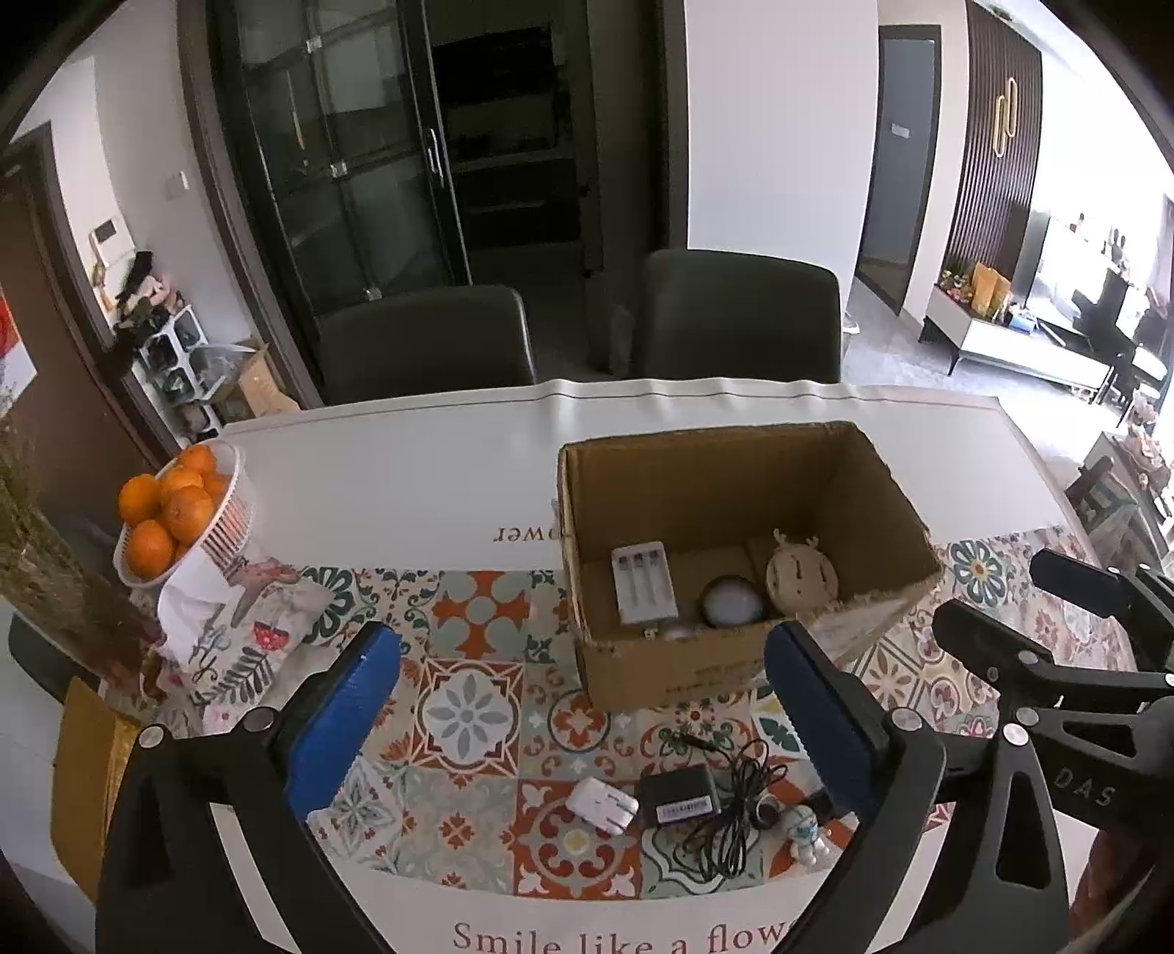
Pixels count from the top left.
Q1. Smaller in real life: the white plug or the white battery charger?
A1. The white plug.

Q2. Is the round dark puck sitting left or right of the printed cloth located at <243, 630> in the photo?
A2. Right.

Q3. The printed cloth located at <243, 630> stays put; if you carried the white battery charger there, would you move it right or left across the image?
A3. Left.

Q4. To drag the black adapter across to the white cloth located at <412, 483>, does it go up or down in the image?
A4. Up.

